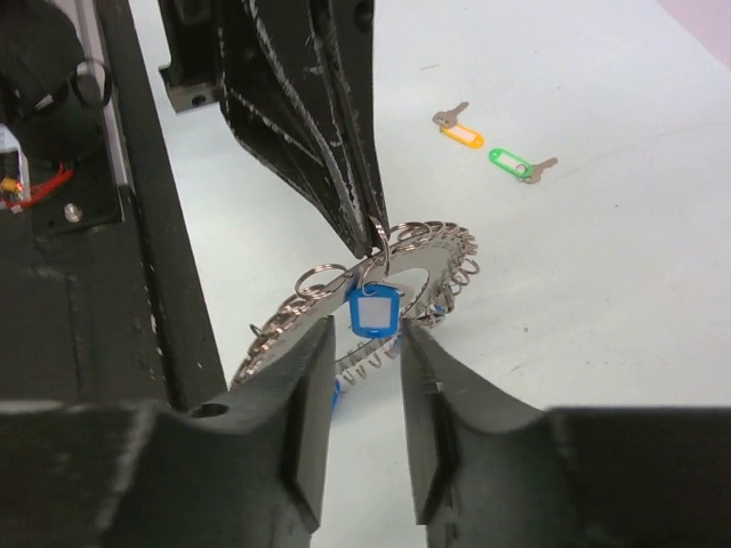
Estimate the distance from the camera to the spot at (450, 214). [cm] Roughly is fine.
44
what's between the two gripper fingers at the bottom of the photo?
there's a blue tag with a pale label between them.
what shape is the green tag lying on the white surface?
it's a long rectangle with rounded ends.
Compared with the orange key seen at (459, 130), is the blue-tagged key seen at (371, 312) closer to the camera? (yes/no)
yes
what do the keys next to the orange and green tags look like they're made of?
they look like they're made of metal.
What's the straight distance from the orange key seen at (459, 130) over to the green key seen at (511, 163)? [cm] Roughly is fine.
7
